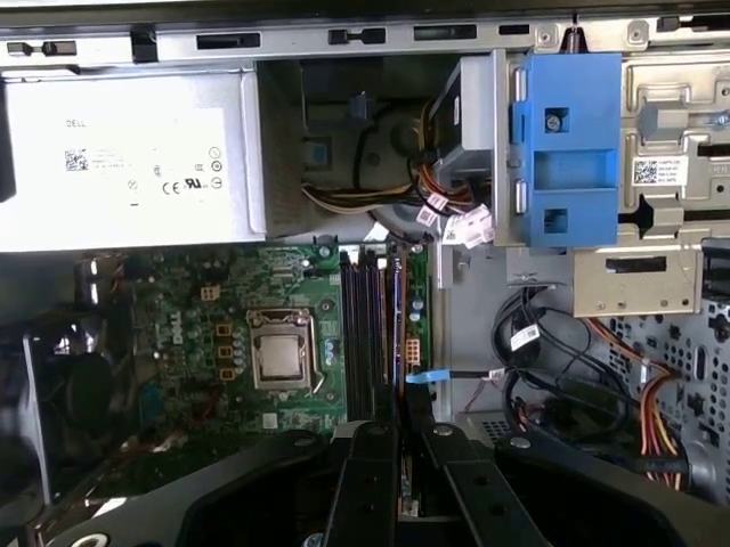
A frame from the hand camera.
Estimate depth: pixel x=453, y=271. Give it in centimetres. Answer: 37.1 cm.
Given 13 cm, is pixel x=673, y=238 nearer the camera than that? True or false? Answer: False.
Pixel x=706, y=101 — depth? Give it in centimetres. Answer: 19.9 cm.
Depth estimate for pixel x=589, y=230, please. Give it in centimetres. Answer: 19.7 cm.
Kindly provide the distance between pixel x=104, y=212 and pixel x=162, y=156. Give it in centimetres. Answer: 3.8 cm.
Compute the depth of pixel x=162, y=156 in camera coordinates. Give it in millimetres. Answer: 206 mm.
